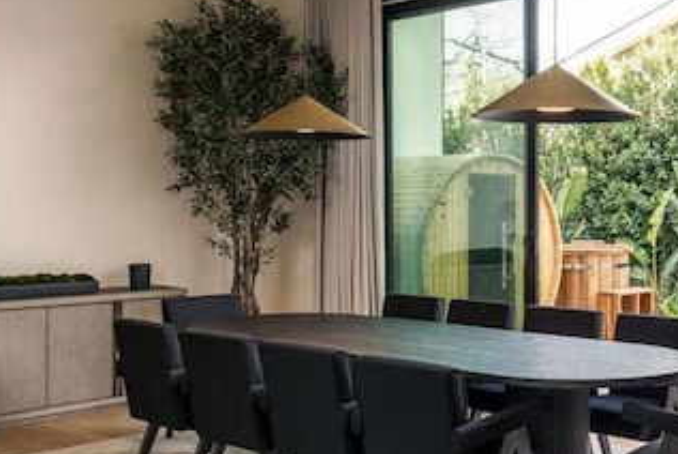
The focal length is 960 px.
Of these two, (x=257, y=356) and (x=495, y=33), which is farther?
(x=495, y=33)

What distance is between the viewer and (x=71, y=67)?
6424 mm

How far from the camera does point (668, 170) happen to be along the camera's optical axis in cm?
880

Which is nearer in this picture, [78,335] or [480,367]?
[480,367]

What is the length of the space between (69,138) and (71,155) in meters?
0.11

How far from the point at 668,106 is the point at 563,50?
5.17 ft

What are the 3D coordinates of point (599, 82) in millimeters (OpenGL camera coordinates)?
(2480, 1371, -9083)

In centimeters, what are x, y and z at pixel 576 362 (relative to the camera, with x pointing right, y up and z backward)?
(90, -51, -360)

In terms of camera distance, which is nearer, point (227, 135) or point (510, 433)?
point (510, 433)

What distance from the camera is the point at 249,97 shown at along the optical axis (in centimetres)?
659

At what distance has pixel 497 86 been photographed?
20.7ft

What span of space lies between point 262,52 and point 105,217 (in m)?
1.57

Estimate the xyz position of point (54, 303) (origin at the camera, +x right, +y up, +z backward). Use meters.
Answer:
(-1.75, -0.47, -5.89)

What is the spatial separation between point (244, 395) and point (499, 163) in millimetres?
3019

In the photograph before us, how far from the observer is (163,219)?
22.9 feet

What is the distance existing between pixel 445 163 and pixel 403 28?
106 centimetres

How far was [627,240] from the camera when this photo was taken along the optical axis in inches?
352

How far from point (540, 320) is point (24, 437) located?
3.00m

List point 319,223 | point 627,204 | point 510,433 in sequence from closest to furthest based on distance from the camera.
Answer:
point 510,433 → point 319,223 → point 627,204

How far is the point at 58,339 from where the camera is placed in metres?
5.94

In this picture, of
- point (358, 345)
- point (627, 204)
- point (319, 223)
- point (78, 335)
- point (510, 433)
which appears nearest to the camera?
point (510, 433)

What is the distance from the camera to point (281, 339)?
4.37m

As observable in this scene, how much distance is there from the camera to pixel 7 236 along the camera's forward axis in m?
6.13
